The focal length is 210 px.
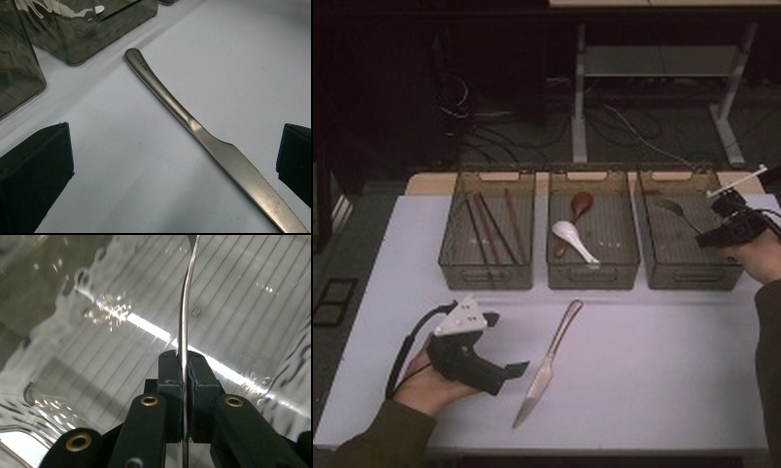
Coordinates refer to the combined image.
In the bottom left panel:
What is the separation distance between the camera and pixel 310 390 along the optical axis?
0.102m

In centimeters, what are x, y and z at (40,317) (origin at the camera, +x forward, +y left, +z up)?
(16.9, 9.2, 2.7)

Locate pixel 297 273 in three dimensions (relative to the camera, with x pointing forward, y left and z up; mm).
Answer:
(173, -118, 65)

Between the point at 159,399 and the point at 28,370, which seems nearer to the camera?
the point at 159,399

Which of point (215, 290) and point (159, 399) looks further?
point (215, 290)

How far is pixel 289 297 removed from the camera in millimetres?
167

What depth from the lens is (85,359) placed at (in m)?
0.162

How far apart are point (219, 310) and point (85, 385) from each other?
119 millimetres

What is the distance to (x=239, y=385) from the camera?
5.95 inches

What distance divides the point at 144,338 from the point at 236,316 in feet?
0.245

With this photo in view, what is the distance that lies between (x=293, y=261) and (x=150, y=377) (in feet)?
0.510

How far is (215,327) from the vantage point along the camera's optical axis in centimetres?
16.4

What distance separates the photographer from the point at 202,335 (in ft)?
0.533

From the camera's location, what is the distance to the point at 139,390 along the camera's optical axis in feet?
0.505

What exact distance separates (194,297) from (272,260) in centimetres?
7.6

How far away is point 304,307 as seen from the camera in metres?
0.164

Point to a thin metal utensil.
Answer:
(186, 308)

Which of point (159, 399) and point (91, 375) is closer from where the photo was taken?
point (159, 399)
